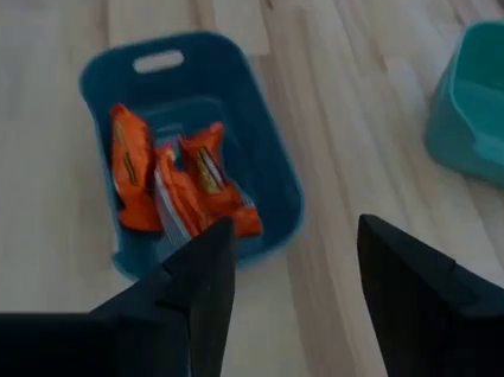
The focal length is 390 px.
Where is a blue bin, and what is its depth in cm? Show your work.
Position in the image: (272, 187)
Opposite edges: (105, 169), (278, 136)
Apparent span = sqrt((278 - 105)^2 + (169 - 136)^2) = 176 px
Physical span: about 10.7 cm
Depth = focal length * physical span / apparent span = 390 * 10.7 / 176 = 23.7 cm
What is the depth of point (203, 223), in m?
0.234
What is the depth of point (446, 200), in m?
0.276
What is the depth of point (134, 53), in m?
0.254
